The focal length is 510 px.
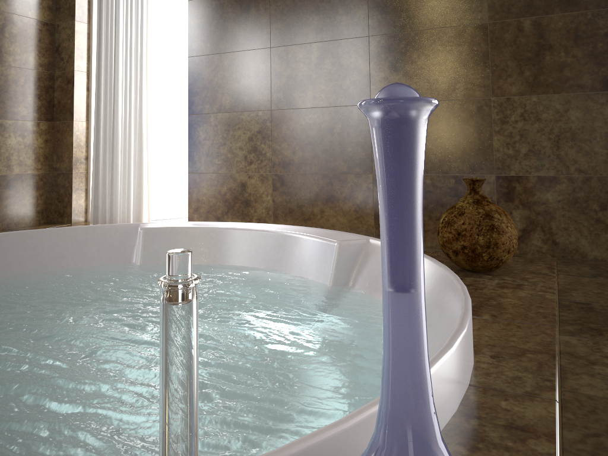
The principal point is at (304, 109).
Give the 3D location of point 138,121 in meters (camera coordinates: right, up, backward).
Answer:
(-1.05, -0.07, -3.25)

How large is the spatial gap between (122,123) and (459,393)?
297cm

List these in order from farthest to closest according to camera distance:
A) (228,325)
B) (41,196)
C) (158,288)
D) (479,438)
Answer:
(41,196) → (158,288) → (228,325) → (479,438)

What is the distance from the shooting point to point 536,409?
718 mm

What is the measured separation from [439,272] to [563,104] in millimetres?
1393

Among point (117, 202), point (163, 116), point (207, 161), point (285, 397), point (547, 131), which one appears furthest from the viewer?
point (163, 116)

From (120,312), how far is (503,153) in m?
1.75

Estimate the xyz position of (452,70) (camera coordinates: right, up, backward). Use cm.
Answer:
(72, 19, -247)

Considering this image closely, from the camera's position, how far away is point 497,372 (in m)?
0.84

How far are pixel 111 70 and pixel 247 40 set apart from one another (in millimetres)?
1026

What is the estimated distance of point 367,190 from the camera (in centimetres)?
262

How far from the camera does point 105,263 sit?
1.92 metres

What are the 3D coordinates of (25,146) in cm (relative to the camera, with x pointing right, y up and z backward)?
(-188, -25, -348)

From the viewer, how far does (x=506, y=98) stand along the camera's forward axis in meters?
2.36

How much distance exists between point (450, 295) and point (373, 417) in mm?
552

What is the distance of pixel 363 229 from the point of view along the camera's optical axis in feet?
8.60

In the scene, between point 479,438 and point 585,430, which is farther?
point 585,430

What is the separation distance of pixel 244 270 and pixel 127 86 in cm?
194

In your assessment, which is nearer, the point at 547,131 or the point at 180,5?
the point at 547,131

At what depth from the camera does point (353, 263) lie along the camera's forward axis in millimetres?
1581

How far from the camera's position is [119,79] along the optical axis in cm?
337

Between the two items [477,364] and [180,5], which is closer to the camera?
[477,364]

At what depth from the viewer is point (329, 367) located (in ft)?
3.14
